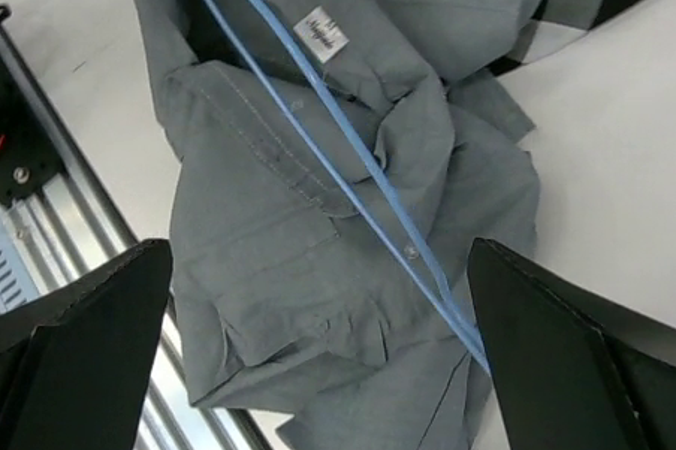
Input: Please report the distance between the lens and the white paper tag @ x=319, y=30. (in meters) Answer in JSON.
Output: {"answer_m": 0.416}
